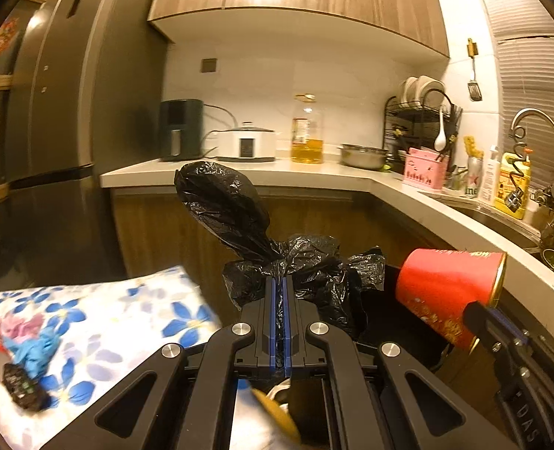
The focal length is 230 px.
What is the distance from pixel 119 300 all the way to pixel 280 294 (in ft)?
1.231

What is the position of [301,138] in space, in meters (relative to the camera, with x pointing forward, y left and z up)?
(1.001, -0.112, 0.400)

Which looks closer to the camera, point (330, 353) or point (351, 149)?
point (330, 353)

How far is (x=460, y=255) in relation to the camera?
130 millimetres

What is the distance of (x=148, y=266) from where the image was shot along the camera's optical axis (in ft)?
2.703

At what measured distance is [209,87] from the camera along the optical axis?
107.5 cm

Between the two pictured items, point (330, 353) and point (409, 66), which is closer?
point (330, 353)

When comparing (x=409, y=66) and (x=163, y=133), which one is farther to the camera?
(x=409, y=66)

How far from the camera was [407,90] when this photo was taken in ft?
2.847

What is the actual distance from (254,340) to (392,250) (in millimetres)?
646

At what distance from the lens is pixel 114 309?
0.299m

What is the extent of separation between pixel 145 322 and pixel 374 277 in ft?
1.090

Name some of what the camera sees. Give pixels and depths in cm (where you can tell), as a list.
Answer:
- blue-flowered cloth (107, 312): 28.5 cm
- blue wad (36, 353)
- crumpled black plastic bag (244, 223): 12.6 cm

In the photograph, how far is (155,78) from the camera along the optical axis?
3.034 feet

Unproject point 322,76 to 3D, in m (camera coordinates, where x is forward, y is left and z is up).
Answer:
(1.089, -0.258, 0.847)

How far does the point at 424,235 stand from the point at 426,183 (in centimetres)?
28.9

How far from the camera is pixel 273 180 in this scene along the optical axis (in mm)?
721

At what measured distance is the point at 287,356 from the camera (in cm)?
6.7
